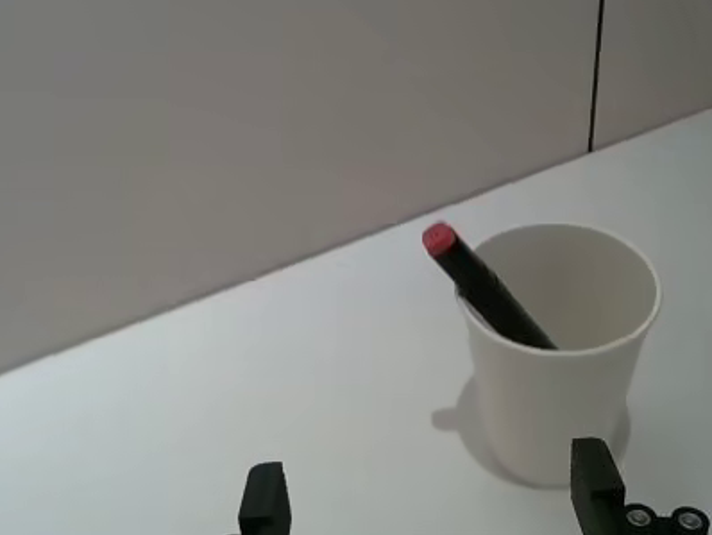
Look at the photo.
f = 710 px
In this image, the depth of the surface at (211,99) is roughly 45.2cm.
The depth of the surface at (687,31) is 58.8cm.
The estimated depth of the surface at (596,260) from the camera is 33.0cm.
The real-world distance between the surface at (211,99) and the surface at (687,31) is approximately 41.4cm.
